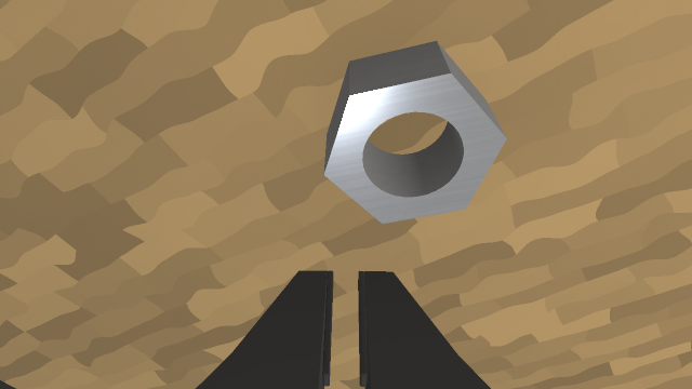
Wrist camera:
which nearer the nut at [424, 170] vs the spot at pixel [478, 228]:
The nut at [424, 170].
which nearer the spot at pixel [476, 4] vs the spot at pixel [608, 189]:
The spot at pixel [476, 4].
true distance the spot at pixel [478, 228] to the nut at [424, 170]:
3.9cm.
